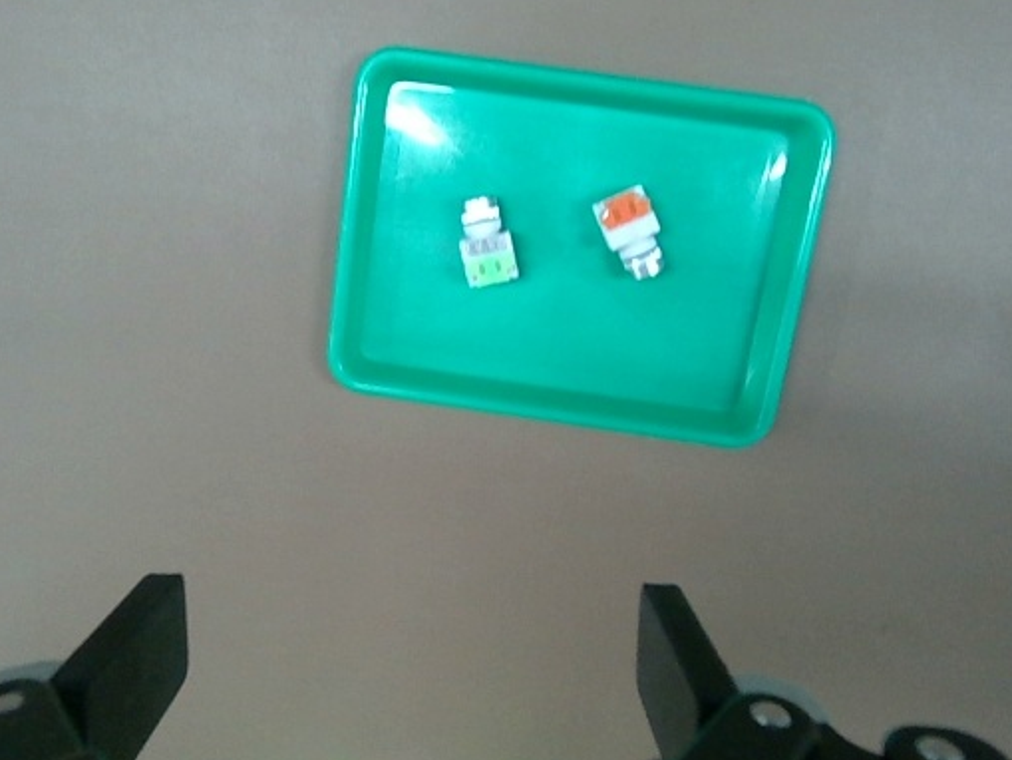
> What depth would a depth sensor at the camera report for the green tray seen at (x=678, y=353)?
roughly 59.1 cm
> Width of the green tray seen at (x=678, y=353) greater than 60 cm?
no
